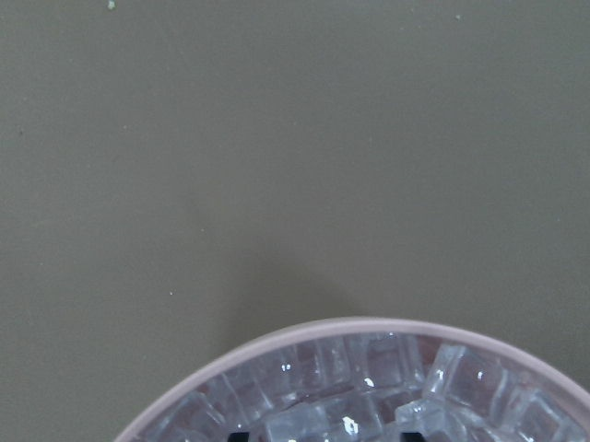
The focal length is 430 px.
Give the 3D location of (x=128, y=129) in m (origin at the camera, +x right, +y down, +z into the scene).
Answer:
(-0.084, -0.048, 0.216)

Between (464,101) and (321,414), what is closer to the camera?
(321,414)

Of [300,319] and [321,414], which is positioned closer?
[321,414]

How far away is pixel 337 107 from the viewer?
221mm

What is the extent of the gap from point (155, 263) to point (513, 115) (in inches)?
7.93

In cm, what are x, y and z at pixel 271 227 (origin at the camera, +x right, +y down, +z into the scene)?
(-1.2, 0.2, 22.0)

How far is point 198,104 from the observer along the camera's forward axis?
0.22m

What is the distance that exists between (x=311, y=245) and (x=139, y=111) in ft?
0.36

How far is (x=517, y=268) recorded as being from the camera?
22.6cm

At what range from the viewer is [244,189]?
21.9cm

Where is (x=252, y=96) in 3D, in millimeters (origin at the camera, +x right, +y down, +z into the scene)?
(-22, -65, 219)

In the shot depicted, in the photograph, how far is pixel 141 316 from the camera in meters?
0.22

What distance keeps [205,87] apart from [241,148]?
36mm

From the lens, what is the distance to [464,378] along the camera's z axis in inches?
6.58

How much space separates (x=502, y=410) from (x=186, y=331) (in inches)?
5.76

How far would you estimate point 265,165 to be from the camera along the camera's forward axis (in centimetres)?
22.0

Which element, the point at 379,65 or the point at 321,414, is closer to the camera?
the point at 321,414

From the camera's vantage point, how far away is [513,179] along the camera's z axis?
225 millimetres

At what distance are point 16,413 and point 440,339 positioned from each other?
0.685 ft

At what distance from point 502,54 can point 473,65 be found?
17mm

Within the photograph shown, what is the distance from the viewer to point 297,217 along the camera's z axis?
22.0cm
